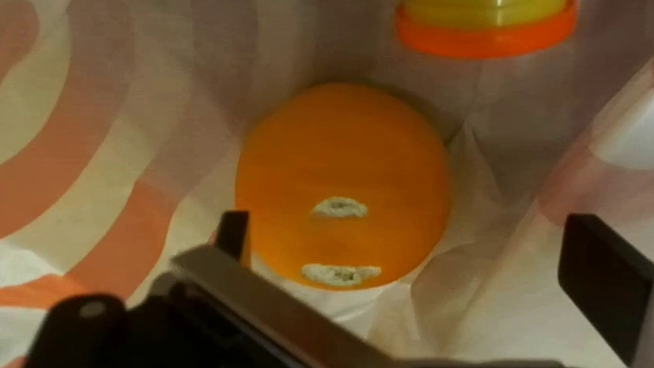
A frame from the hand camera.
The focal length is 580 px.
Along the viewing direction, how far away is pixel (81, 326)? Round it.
10 cm.

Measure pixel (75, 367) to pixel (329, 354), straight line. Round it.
4 cm.

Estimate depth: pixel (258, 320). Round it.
10 cm.

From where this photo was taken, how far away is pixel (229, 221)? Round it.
15 cm.

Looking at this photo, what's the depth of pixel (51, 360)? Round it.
9 cm.

